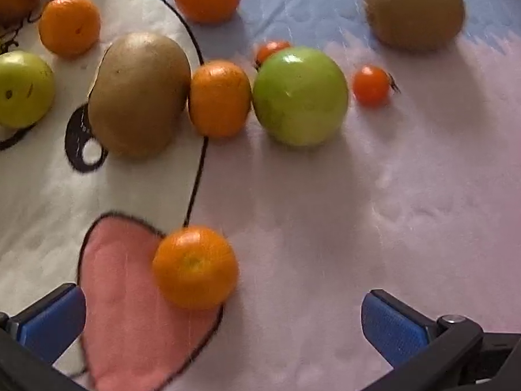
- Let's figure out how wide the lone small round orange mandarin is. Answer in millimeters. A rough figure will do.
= 37
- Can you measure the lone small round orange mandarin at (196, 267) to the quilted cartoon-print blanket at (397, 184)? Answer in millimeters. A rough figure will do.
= 114
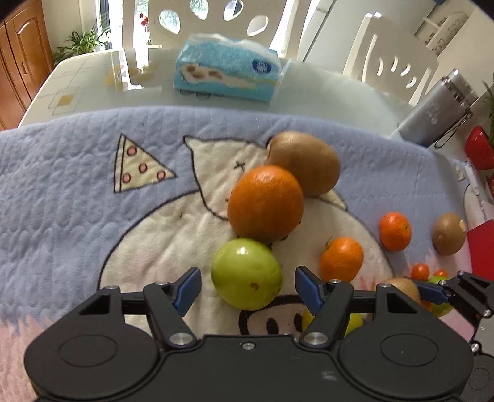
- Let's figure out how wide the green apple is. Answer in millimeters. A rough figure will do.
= 43
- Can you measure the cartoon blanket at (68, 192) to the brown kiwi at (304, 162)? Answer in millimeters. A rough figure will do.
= 201
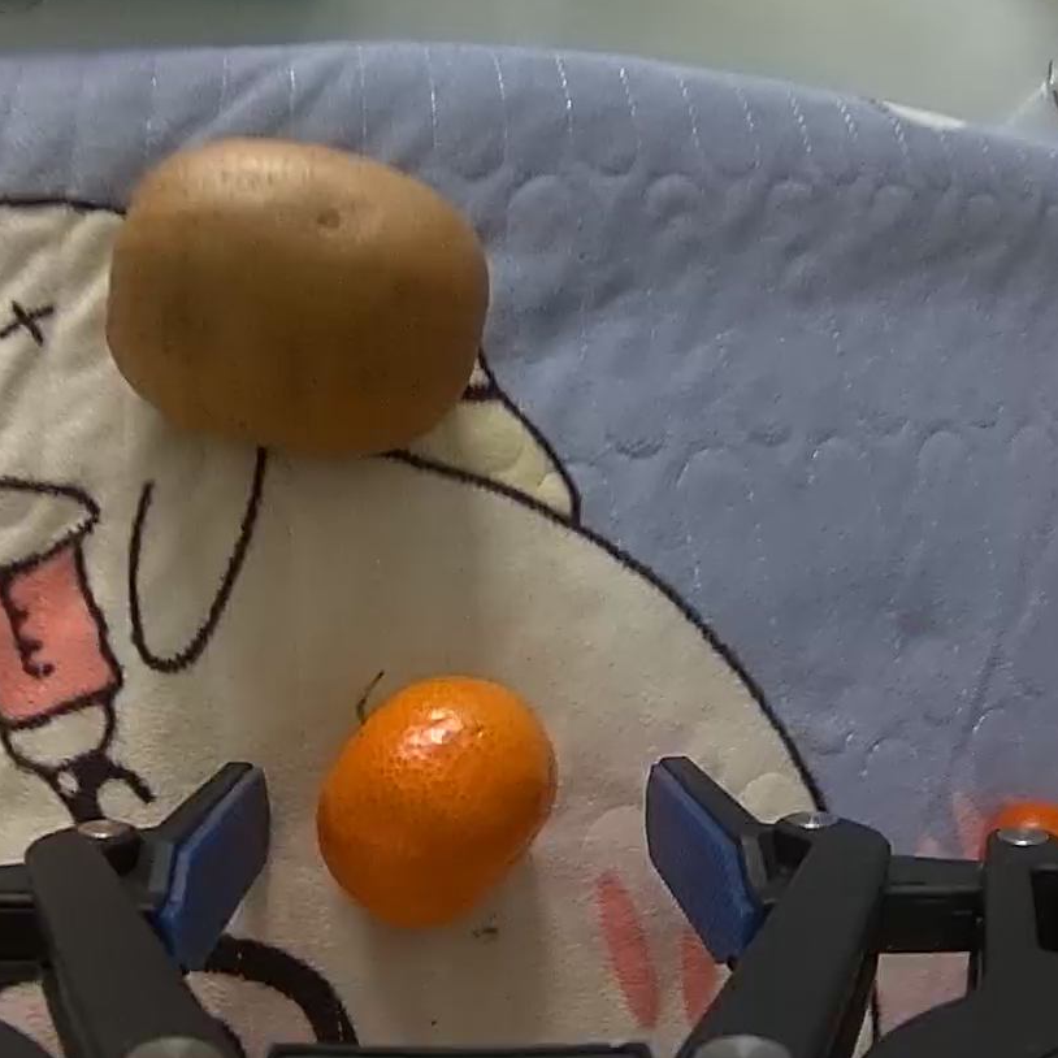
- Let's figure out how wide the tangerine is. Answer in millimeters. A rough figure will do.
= 33
